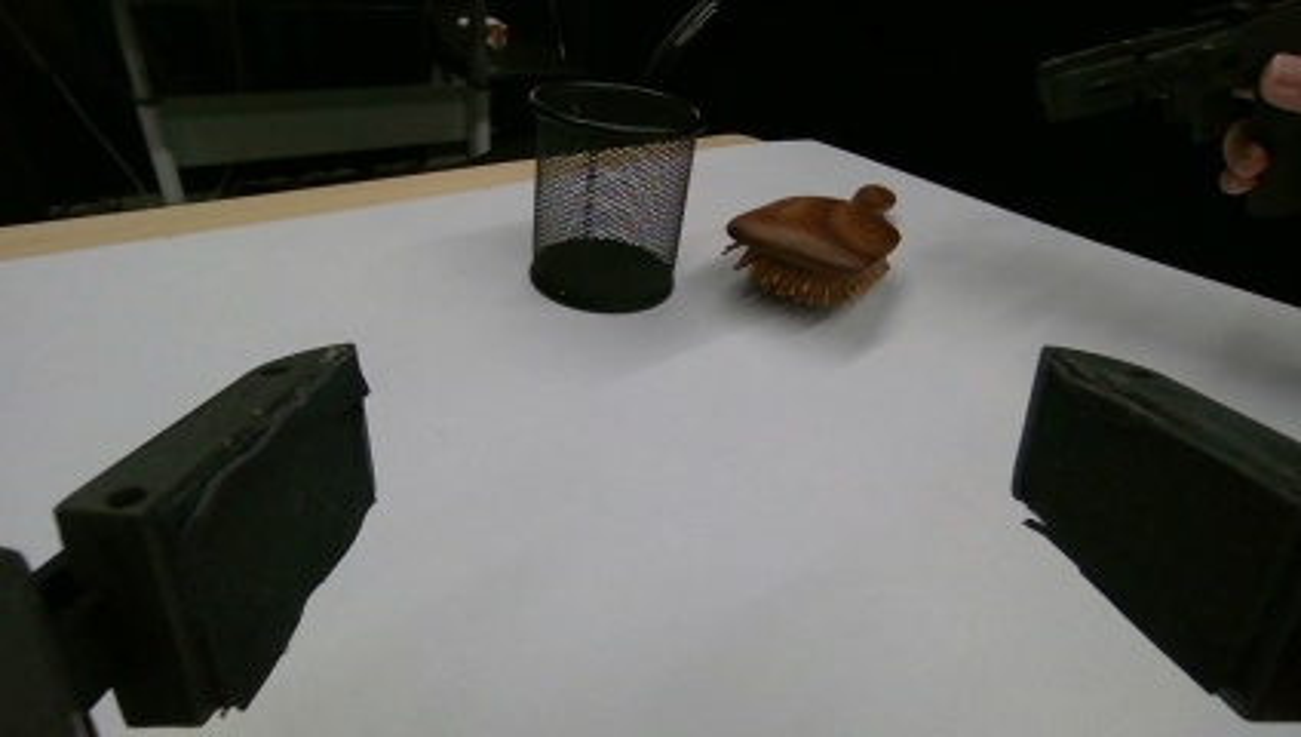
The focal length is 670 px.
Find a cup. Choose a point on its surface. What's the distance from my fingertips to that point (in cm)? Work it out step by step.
Where the fingertips would meet: pixel (709, 380), depth ~ 11.2 cm
Cup: pixel (615, 130), depth ~ 29.9 cm
Ahead = object depth - fingertip depth = 29.9 - 11.2 = 18.7 cm
Right of the fingertips ~ -2.6 cm
Down from the fingertips ~ -10.9 cm
Distance = sqrt(ahead**2 + right**2 + down**2) = sqrt(18.7**2 + (-2.6)**2 + (-10.9)**2) = 21.8 cm
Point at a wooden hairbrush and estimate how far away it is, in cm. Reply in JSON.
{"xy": [820, 241], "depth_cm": 34.5}
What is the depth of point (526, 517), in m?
0.232
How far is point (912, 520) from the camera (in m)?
0.254
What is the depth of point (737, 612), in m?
0.210
